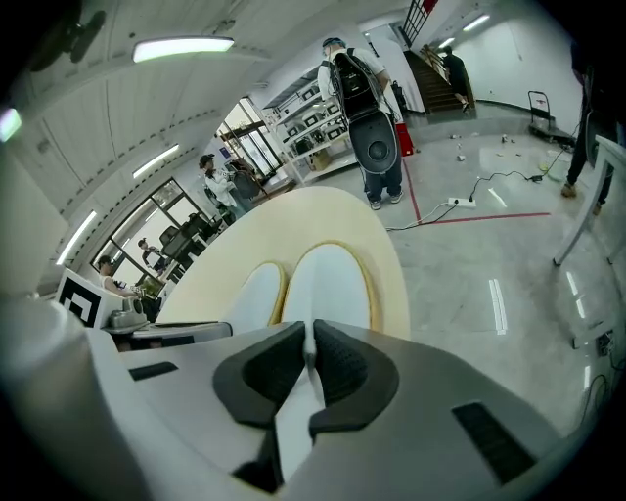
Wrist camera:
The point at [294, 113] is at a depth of 2.5 metres.
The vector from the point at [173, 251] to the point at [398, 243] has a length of 3.4 metres.
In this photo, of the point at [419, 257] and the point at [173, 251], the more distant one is the point at [173, 251].
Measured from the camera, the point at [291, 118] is 2.8 metres away.
